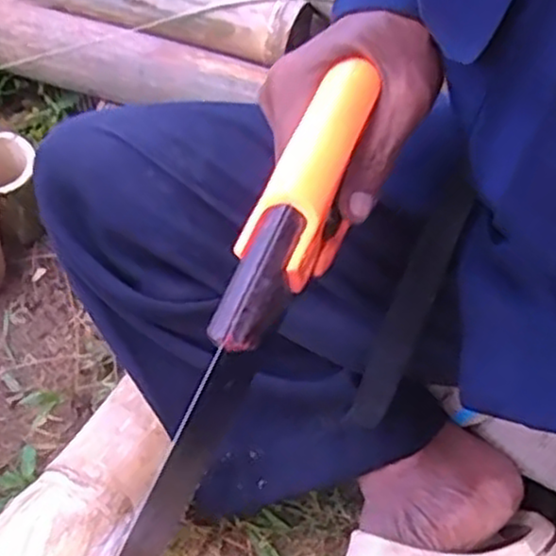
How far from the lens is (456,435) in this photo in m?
0.55

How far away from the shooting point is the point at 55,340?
2.348 ft

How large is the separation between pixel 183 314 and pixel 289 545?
232 millimetres

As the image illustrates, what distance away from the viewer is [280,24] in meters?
0.74

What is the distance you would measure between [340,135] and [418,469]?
11.84 inches

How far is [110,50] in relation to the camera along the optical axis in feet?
2.50

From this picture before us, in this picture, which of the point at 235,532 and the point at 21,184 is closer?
the point at 235,532

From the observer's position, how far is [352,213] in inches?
14.02

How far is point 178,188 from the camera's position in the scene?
50.7cm

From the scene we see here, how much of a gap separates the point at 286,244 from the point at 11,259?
53.2 centimetres

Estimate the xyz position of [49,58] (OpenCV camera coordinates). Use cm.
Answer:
(-24.8, -23.8, 77.2)

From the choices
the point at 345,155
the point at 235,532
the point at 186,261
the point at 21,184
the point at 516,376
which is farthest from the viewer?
the point at 21,184

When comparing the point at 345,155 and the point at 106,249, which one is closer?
the point at 345,155

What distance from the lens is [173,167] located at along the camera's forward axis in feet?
1.66

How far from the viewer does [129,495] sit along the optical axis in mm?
508

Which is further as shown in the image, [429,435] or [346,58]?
[429,435]

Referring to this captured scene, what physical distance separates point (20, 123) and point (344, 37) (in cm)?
59.5

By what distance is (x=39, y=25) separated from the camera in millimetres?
777

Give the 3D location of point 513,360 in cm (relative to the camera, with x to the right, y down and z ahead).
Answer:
(12.6, 4.4, 40.1)

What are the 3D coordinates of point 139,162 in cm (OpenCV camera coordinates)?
(-9.8, -8.2, 50.9)

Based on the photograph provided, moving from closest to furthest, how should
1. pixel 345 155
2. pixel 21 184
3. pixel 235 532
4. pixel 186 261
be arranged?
pixel 345 155 → pixel 186 261 → pixel 235 532 → pixel 21 184

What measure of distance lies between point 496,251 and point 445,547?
0.807ft
